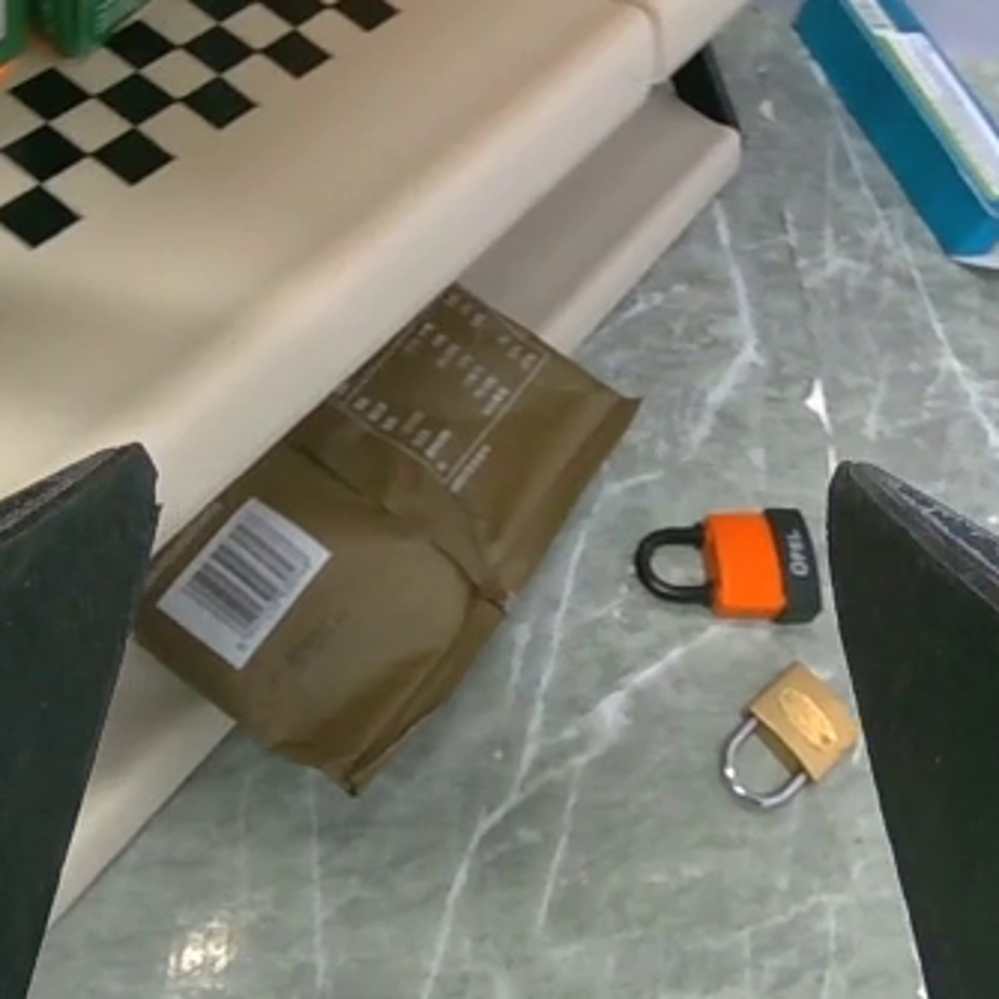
> distance from fingertips to the brown packet in m?
0.251m
> Work out how far left or right the orange padlock @ (x=743, y=563) is from the claw. (in m)
right by 0.087m
> How far forward of the tool tip is the orange padlock @ (x=743, y=563), along the tool axis in m?
0.149m
> The small brass padlock @ (x=794, y=728): how far in front of the fingers, along the direction the hand points in m?
0.089m
